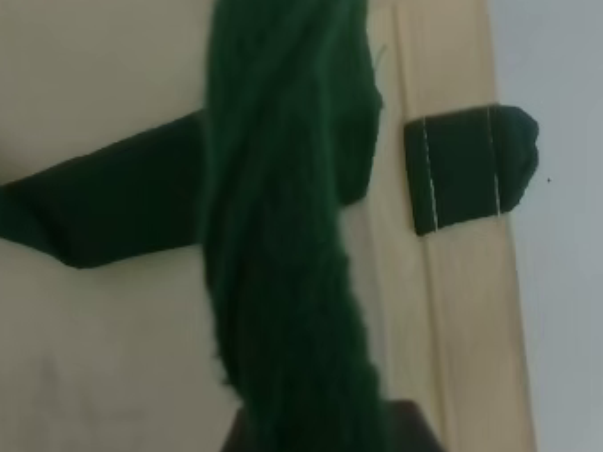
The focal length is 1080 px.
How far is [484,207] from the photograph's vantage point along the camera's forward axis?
44.2 centimetres

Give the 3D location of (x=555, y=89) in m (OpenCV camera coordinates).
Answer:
(0.106, -0.057, 0.454)

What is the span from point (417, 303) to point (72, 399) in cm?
14.1

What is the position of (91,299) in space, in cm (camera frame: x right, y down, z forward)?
(-8.2, 2.9, 42.0)

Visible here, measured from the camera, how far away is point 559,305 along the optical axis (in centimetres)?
44.5

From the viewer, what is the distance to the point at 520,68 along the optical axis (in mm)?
455

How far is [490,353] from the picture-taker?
17.30 inches

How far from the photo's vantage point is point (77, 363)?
16.51 inches

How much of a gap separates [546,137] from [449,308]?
0.273ft

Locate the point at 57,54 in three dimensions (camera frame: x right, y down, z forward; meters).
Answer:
(-0.096, -0.067, 0.424)

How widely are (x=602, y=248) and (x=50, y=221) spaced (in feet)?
0.730

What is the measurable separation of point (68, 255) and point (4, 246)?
3.1 centimetres

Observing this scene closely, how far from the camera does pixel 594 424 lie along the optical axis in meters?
0.440

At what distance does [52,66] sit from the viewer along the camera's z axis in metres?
0.424

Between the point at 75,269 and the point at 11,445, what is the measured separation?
0.073 meters

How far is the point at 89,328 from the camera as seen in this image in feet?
1.376

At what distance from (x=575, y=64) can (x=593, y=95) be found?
15 millimetres

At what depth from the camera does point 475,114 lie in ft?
1.455
